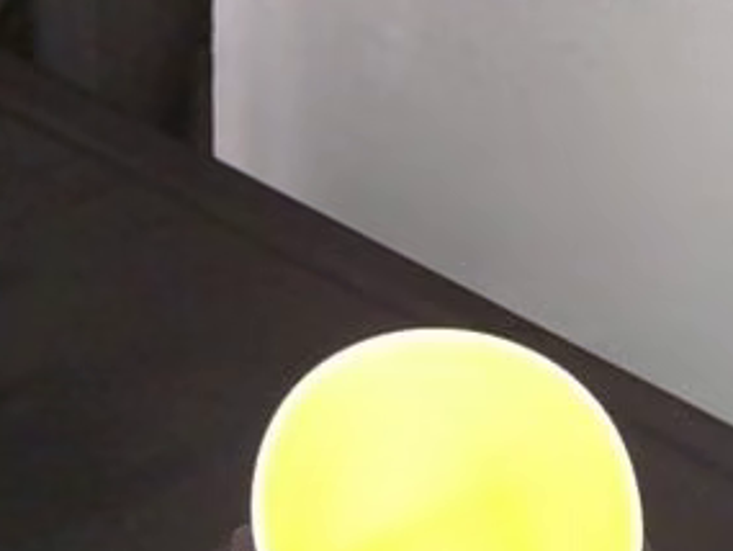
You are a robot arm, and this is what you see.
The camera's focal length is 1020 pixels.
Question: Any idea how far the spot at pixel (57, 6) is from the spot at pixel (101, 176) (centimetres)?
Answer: About 31.4cm apart.

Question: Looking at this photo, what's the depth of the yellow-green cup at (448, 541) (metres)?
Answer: The depth is 0.188m.

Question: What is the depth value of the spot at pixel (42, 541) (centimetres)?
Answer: The camera is 42.2cm from the spot at pixel (42, 541).

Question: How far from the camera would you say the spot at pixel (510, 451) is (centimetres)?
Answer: It's about 17.5cm away.

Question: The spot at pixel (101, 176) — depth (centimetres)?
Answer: Around 67.0cm.

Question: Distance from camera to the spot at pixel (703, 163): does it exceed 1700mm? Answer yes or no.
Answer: no

